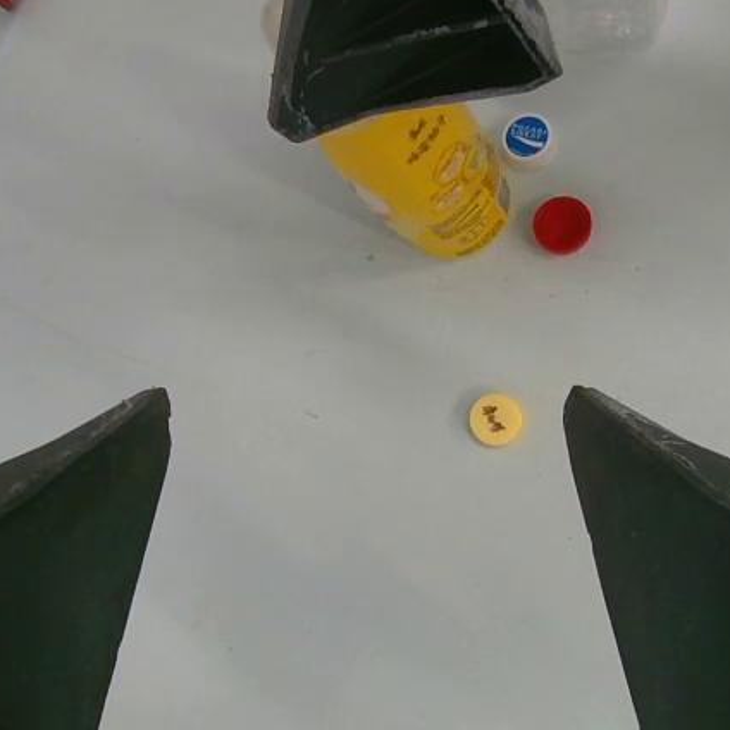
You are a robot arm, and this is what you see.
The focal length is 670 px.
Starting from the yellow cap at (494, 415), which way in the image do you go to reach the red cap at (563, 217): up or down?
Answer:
Up.
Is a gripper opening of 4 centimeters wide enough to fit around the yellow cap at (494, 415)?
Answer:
Yes.
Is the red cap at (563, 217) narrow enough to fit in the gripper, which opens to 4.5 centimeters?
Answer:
Yes.
